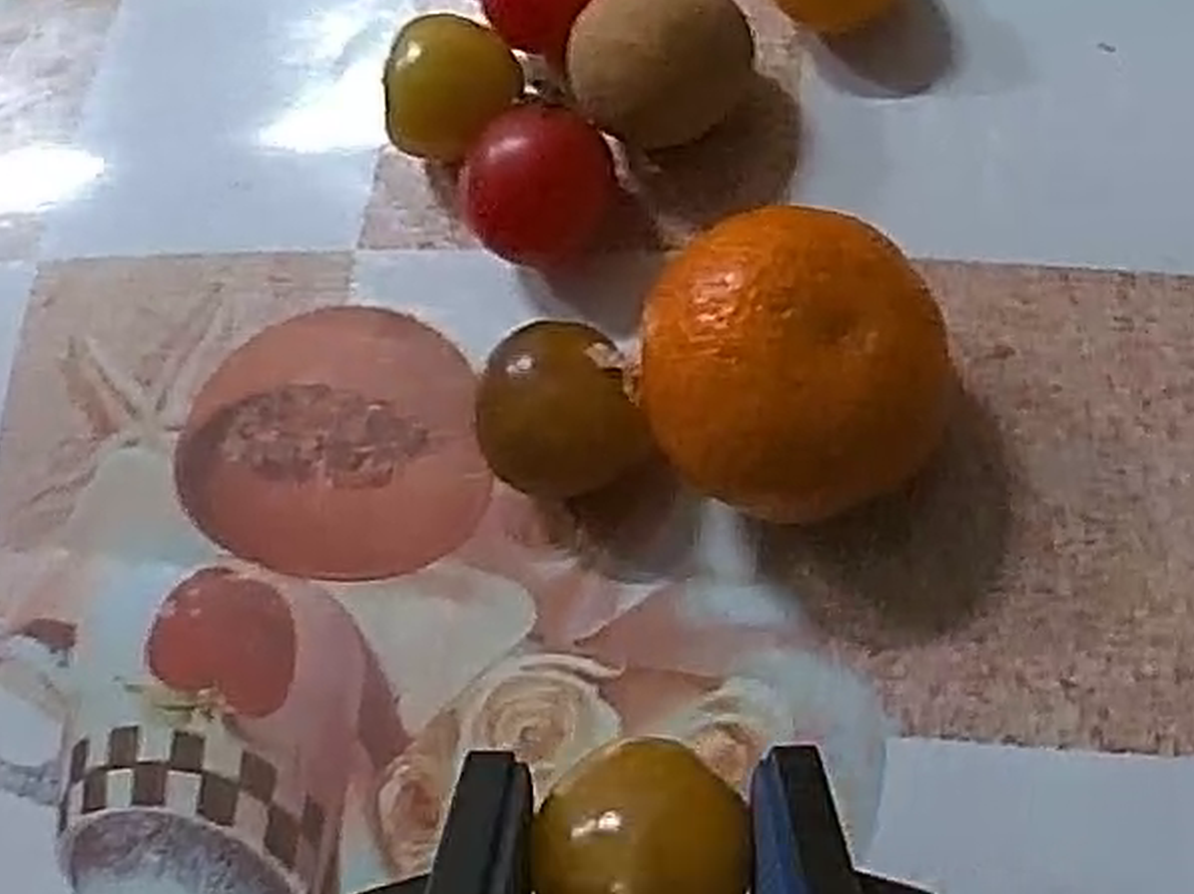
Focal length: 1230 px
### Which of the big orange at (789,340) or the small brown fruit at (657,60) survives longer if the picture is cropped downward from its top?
the big orange

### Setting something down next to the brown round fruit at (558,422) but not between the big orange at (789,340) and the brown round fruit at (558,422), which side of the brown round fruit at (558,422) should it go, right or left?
left

